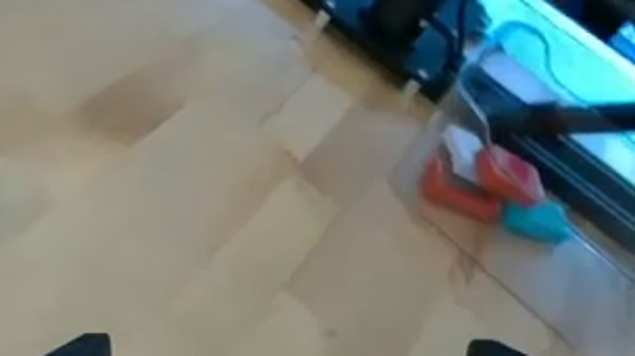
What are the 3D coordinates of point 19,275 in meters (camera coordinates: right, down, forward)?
(-0.167, 0.054, 0.355)

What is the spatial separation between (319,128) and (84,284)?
259 millimetres

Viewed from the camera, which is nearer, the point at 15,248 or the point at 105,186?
the point at 15,248

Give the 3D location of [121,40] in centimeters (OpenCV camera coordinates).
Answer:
(-15.3, -10.7, 52.1)

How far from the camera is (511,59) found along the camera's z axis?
683 millimetres

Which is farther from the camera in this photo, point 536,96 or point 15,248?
point 536,96

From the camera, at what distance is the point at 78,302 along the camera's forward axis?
0.362 metres

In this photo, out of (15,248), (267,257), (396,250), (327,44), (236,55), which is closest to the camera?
(15,248)

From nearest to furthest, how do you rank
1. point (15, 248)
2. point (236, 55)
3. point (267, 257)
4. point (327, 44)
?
point (15, 248) → point (267, 257) → point (236, 55) → point (327, 44)

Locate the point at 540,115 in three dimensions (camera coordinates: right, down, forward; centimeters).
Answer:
(19.8, -5.4, 65.4)

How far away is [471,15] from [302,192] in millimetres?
334

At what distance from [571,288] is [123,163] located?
388 millimetres

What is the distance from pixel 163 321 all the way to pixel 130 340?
0.082 ft

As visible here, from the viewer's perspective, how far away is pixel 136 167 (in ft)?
1.466

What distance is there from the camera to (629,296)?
0.626m

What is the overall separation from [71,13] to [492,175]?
14.11 inches

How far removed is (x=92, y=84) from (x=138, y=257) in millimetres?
147

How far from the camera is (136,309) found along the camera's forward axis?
0.378 m

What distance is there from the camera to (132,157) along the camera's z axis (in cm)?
45.0

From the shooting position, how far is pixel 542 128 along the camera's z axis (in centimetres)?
65.4

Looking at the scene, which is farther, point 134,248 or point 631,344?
point 631,344

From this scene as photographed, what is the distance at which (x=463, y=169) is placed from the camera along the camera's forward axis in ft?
1.903

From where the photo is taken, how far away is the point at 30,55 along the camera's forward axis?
466 millimetres
